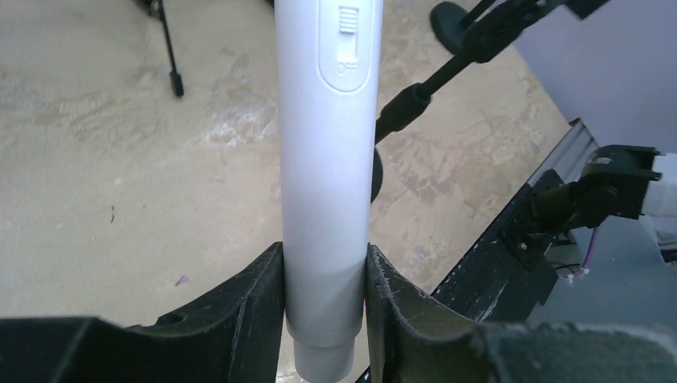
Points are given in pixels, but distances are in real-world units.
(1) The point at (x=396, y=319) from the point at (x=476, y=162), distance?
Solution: Roughly 468 millimetres.
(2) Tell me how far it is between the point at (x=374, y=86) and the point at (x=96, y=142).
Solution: Roughly 276 millimetres.
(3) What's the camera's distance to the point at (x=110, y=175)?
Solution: Roughly 278 millimetres.
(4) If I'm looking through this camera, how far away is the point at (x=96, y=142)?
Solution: Roughly 281 millimetres.
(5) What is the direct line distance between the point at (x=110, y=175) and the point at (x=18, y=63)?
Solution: Roughly 115 millimetres.
